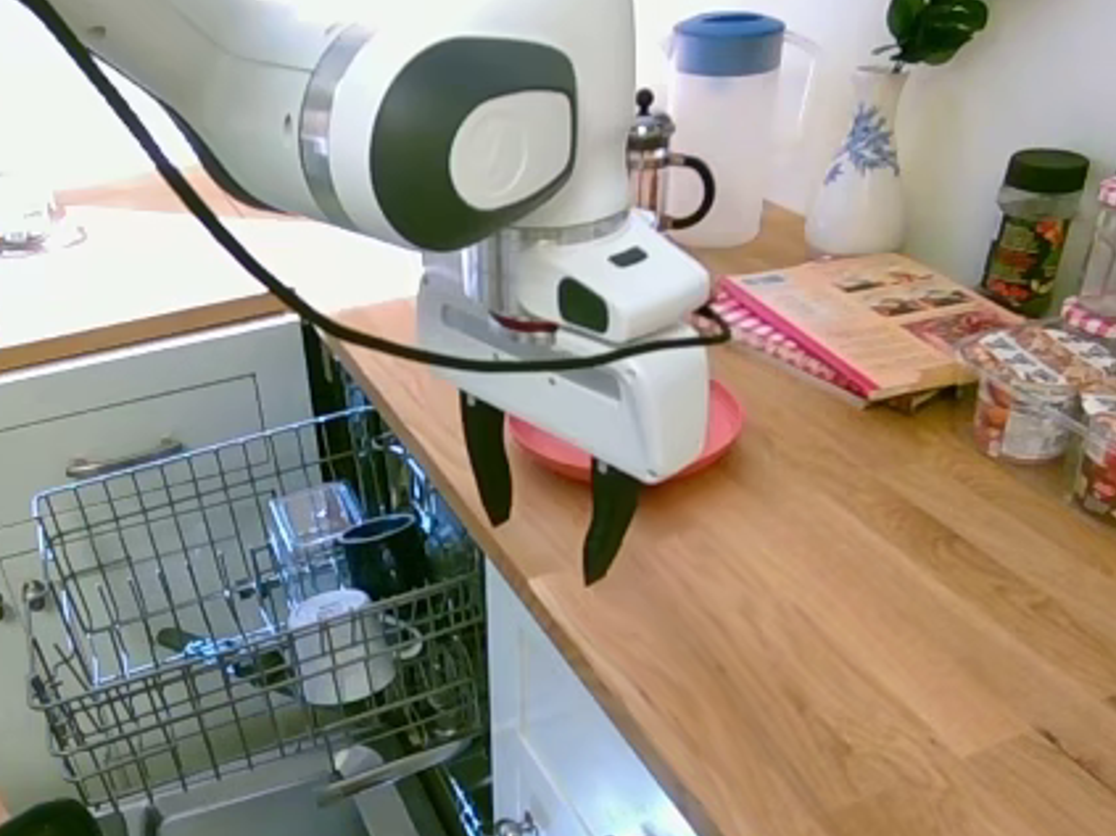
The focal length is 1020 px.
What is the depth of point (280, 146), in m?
0.45
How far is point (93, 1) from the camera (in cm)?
39.8
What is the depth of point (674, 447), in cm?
51.0
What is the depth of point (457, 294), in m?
0.59
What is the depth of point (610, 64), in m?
0.46
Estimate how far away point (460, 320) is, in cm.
60.2
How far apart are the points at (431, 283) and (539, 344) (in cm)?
8.9
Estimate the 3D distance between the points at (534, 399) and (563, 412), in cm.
2.3
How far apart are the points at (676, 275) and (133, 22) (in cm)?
26.6
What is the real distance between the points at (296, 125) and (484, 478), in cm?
28.1
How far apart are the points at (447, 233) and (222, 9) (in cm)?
14.4
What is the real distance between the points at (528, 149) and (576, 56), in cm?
5.7
